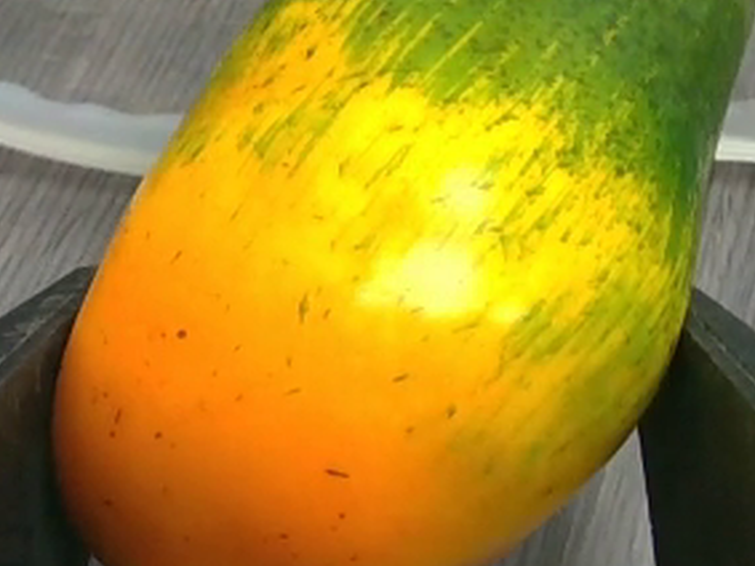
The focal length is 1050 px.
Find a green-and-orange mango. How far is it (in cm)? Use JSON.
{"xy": [390, 295], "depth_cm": 9.7}
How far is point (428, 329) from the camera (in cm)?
9.7
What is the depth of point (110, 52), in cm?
19.0
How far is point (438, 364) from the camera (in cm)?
9.7
